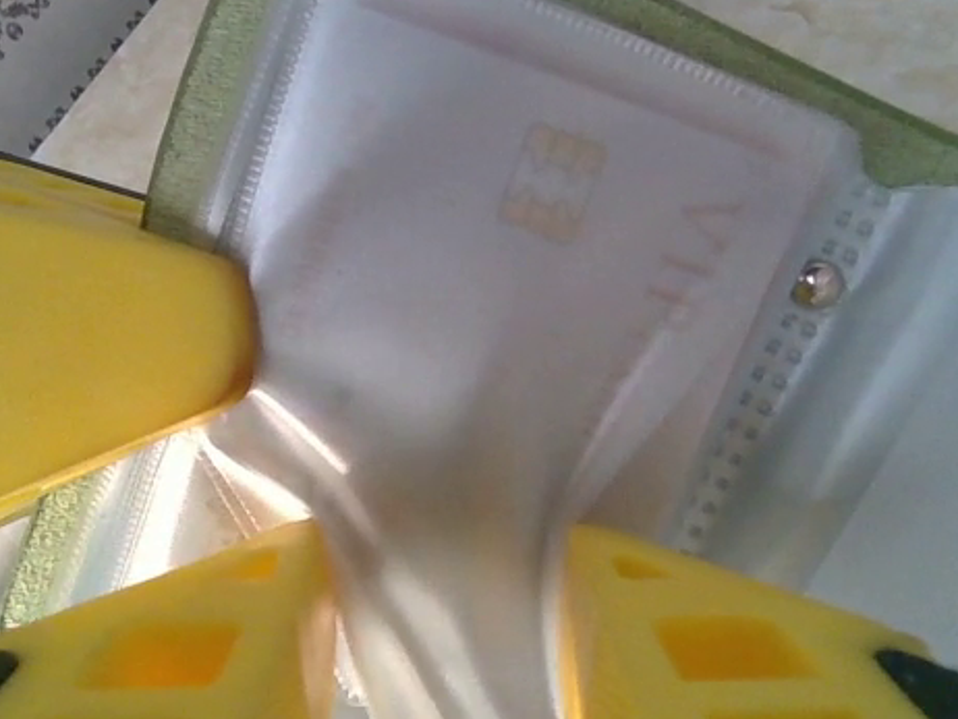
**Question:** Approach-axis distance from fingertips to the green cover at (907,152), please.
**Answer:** The green cover at (907,152) is 1.1 centimetres ahead.

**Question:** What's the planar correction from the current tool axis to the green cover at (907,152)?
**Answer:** Translate 4.7 centimetres to the right and 4.6 centimetres up.

